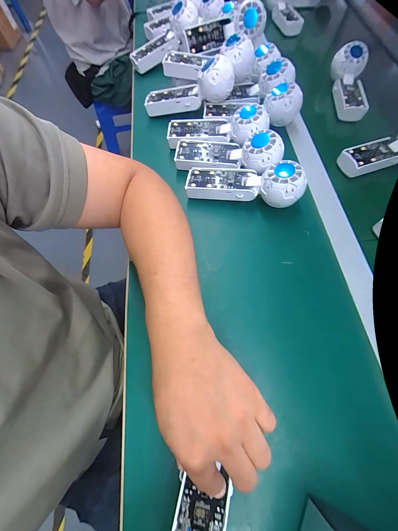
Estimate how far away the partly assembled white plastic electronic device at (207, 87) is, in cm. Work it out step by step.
Opposite edges: (148, 115), (233, 67)
Real span ≈ 18.2 cm
Span in pixels = √((233 − 148)² + (115 − 67)²) = 98 px
Focal length ≈ 220 px
Distance = focal length × real span / span in pixels = 220 × 18.2 / 98 = 40.9 cm
